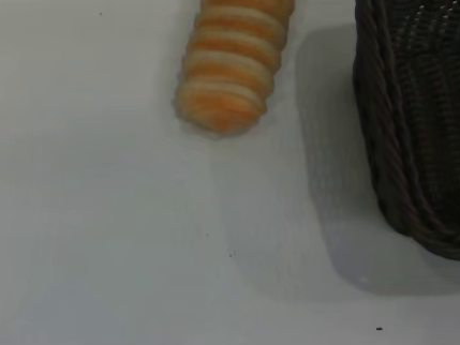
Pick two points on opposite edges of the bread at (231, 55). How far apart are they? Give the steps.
True span ≈ 6.4 cm
Edge pixels: (186, 44), (277, 68)
Apparent span = √((277 − 186)² + (68 − 44)²) = 94 px
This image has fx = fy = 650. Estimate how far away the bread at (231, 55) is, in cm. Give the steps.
Depth = focal length × true span / apparent span = 650 × 6.4 / 94 = 44.3 cm
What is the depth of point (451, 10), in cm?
45.3
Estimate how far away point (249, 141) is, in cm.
46.5
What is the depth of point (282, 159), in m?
0.463
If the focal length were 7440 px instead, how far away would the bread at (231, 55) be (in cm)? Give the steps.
Depth = focal length × true span / apparent span = 7440 × 6.4 / 94 = 506.6 cm
